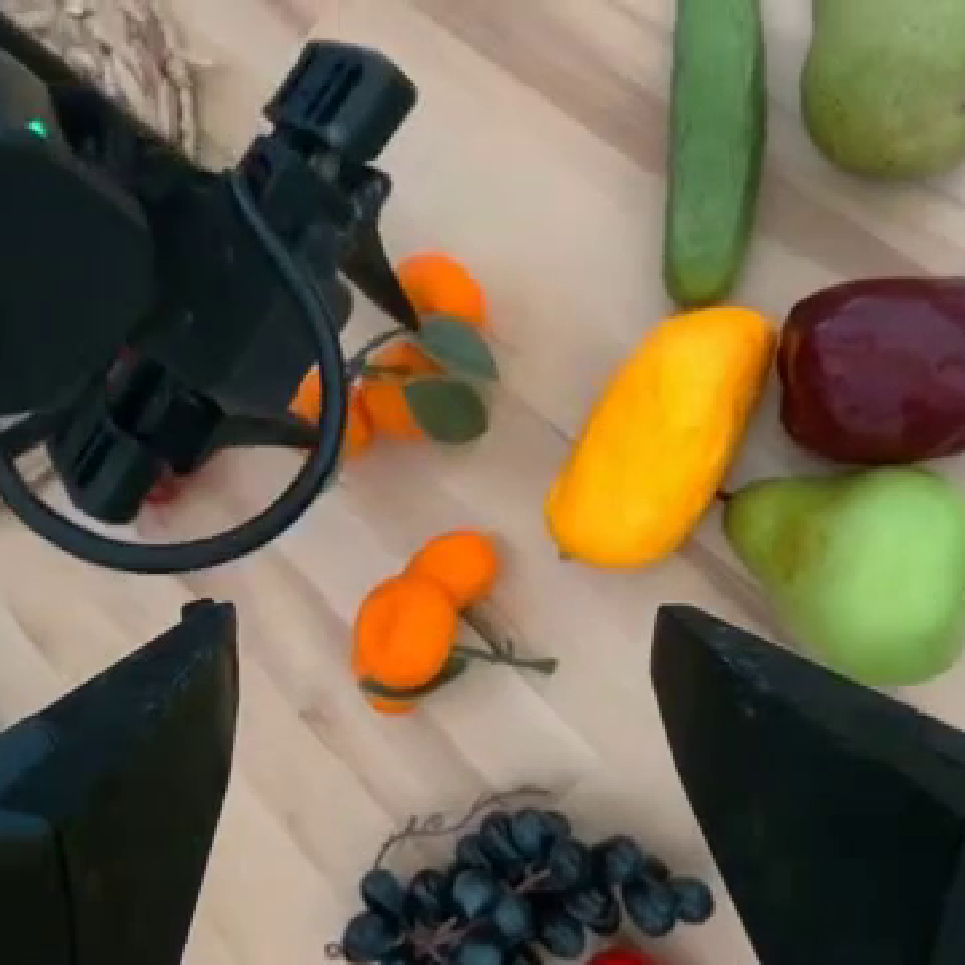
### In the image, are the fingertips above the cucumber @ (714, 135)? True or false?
false

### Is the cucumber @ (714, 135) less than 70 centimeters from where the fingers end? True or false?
true

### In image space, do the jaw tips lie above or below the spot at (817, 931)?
above

